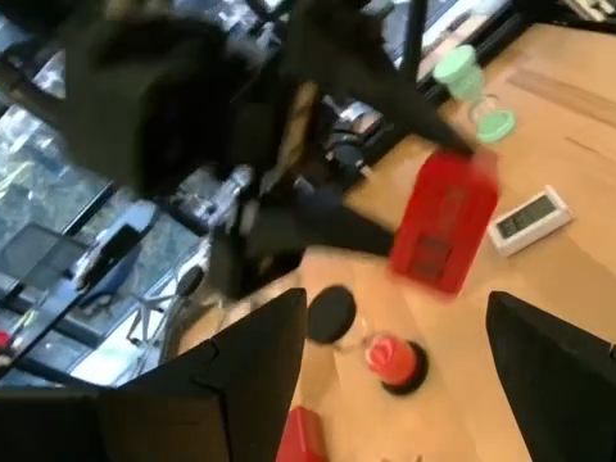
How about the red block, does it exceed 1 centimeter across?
yes
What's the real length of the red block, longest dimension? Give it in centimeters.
approximately 5.0 centimeters
